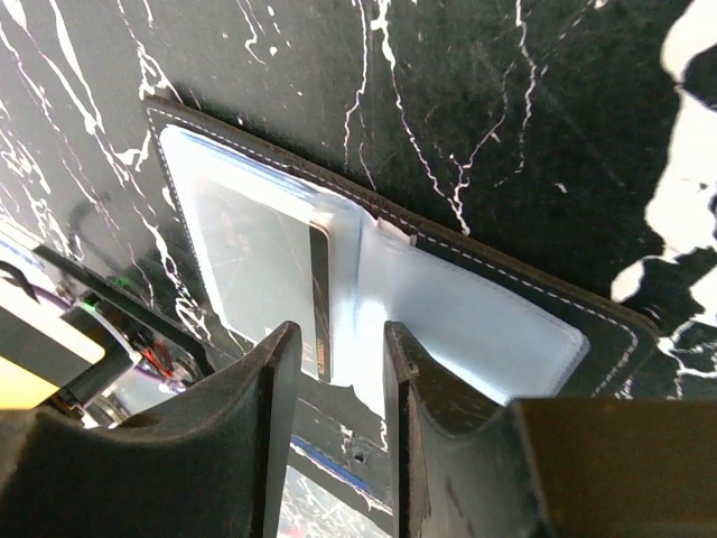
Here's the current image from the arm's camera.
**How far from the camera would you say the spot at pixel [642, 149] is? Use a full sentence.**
Along the camera's viewing axis, the spot at pixel [642, 149] is 8.3 cm out.

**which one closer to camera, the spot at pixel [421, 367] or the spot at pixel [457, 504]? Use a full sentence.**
Of the spot at pixel [421, 367] and the spot at pixel [457, 504], the lower depth value goes to the spot at pixel [457, 504].

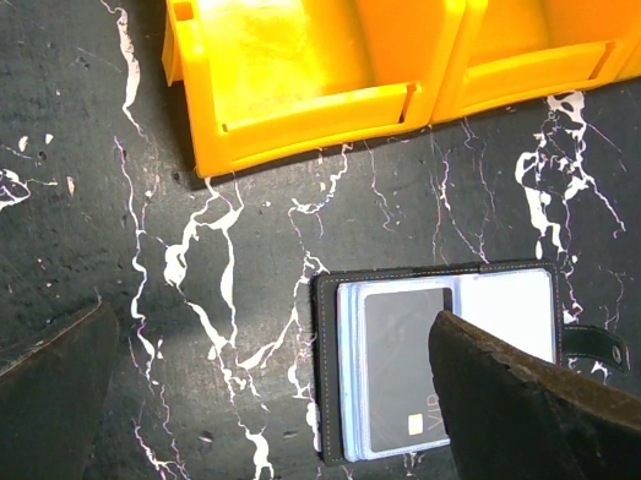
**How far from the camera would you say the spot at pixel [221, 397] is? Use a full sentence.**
Along the camera's viewing axis, the spot at pixel [221, 397] is 27.1 cm out.

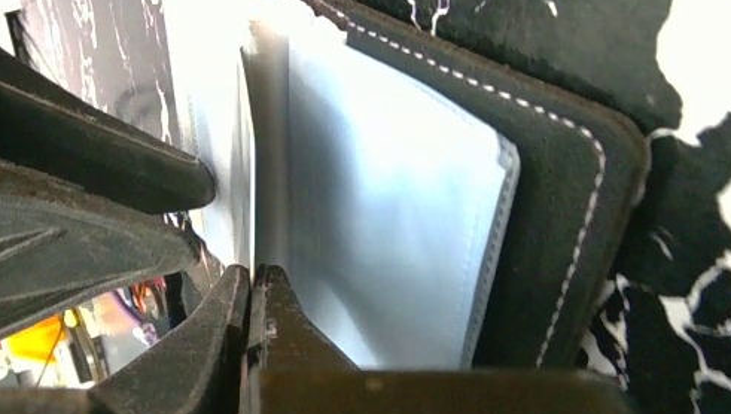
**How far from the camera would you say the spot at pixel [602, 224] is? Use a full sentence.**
Along the camera's viewing axis, the spot at pixel [602, 224] is 8.8 cm out.

